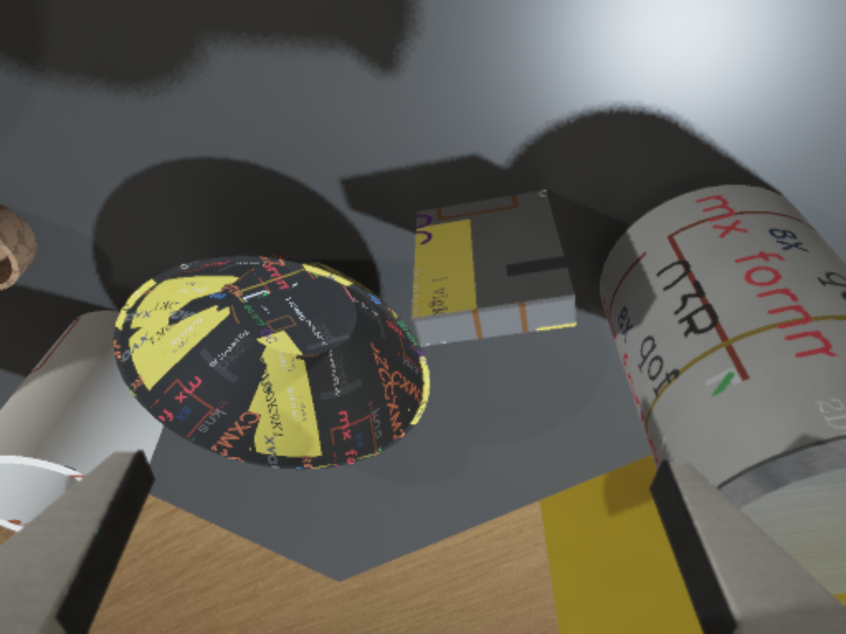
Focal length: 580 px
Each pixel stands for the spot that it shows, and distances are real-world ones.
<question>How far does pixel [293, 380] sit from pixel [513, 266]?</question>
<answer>12.0 cm</answer>
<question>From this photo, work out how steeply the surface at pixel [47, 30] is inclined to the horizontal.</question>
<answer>0°</answer>
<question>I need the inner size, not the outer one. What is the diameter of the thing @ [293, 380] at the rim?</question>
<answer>10.6 cm</answer>
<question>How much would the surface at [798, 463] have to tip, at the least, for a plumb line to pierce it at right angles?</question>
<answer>45°</answer>
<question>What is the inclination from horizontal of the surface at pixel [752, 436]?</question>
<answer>90°</answer>
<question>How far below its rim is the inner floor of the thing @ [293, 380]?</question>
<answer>3.8 cm</answer>
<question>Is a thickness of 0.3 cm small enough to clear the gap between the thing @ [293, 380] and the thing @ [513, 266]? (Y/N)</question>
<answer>Y</answer>
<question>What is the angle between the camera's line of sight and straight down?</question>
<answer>42°</answer>
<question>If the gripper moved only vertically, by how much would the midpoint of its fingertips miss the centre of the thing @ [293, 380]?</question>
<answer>8.5 cm</answer>
